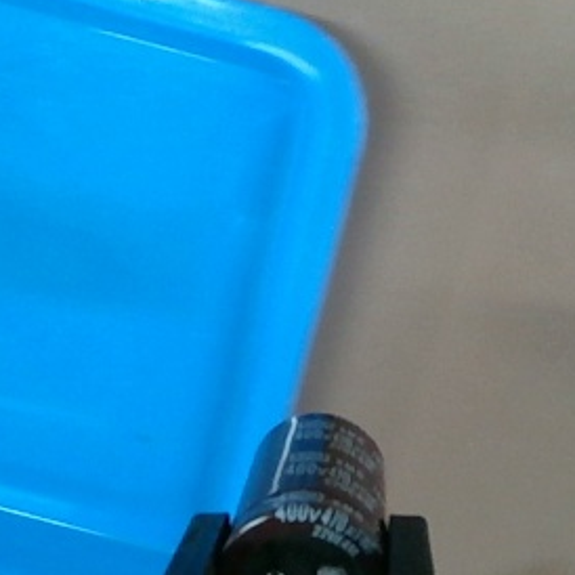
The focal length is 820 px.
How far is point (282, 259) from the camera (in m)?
0.309
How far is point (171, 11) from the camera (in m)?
0.265
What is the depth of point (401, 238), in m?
0.318
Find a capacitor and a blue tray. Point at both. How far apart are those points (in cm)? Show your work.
Capacitor: at (301, 559), depth: about 13.7 cm
Blue tray: at (11, 192), depth: about 31.8 cm
Offset across the image: about 15.1 cm
Depth offset = 31.8 - 13.7 = 18.1 cm
Total distance = sqrt(offset across the image^2 + depth offset^2) = sqrt(15.1^2 + 18.1^2) = 23.6 cm
